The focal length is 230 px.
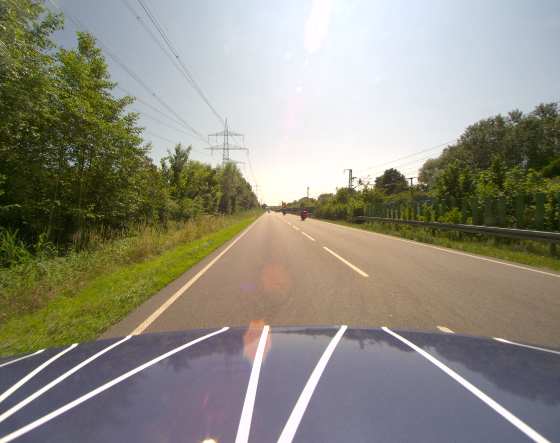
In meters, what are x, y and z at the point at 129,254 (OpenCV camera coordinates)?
(-4.88, 1.06, 7.16)

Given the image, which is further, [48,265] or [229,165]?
[229,165]

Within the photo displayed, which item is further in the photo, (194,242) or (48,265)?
(194,242)

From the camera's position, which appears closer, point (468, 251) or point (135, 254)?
point (135, 254)

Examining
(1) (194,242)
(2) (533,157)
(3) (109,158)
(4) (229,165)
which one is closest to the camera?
(3) (109,158)

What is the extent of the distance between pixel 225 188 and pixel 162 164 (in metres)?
10.5

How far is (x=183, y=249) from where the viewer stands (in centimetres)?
1000

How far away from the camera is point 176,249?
9.76 m

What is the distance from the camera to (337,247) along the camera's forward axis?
32.6 feet

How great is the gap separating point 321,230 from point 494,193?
946 cm

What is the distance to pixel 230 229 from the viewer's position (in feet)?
62.1

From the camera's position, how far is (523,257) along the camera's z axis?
7856 millimetres

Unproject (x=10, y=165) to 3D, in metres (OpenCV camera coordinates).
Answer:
(-7.81, -1.61, 6.11)

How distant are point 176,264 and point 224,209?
974 inches

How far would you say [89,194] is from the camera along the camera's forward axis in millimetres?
9319

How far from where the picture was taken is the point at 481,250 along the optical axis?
29.8 ft

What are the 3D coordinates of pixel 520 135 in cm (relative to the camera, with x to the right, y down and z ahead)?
(3782, -1371, 3812)

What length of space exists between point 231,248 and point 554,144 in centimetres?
5205

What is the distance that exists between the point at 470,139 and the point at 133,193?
60.6 m

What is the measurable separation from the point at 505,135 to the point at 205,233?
5417cm

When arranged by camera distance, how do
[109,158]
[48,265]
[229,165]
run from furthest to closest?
[229,165] > [109,158] > [48,265]

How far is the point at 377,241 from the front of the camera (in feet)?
38.3

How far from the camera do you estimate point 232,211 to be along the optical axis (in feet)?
118
